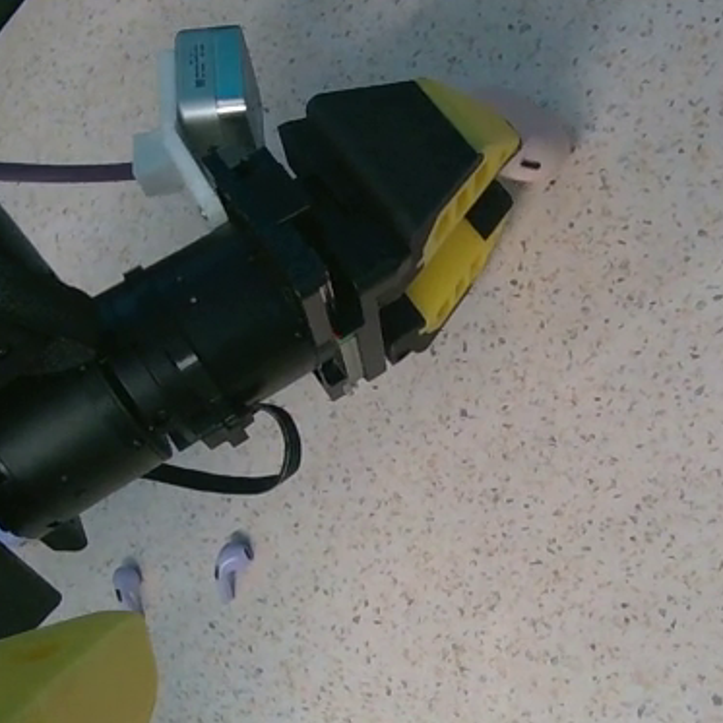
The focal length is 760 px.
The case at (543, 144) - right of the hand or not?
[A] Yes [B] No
A
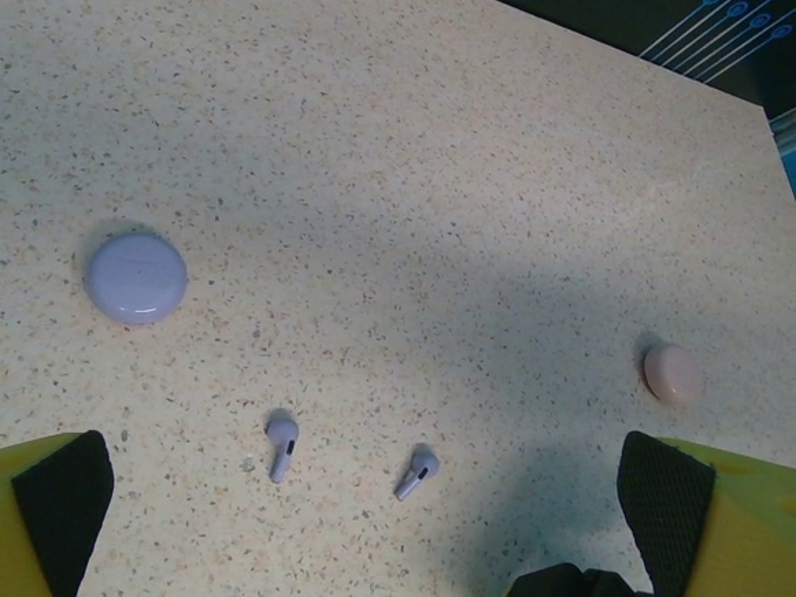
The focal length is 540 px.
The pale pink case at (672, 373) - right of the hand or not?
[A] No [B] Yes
B
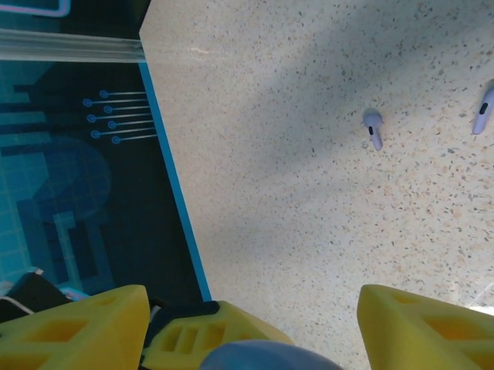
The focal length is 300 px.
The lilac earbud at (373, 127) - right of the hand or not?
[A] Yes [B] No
A
